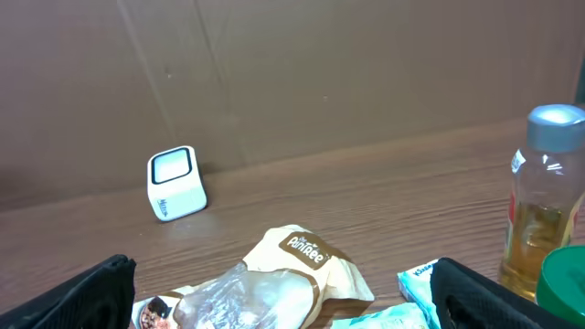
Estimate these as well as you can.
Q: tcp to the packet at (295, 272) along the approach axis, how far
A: 15.5 cm from the fingertips.
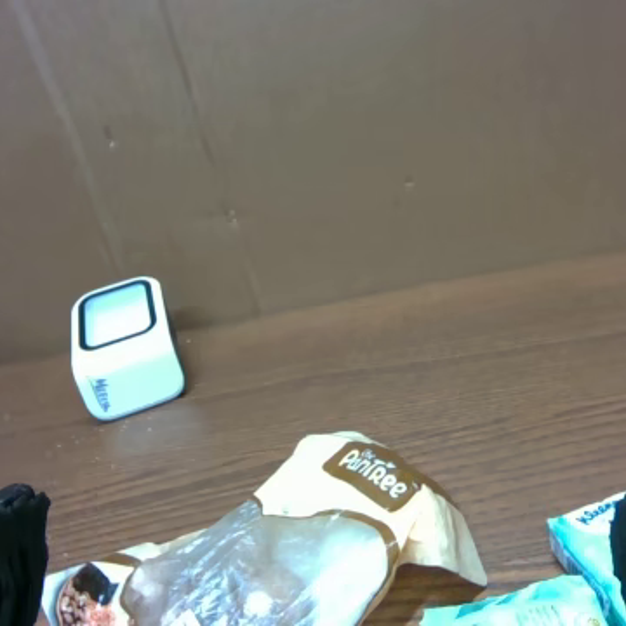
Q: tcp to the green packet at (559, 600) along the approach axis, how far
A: 9.2 cm from the fingertips.
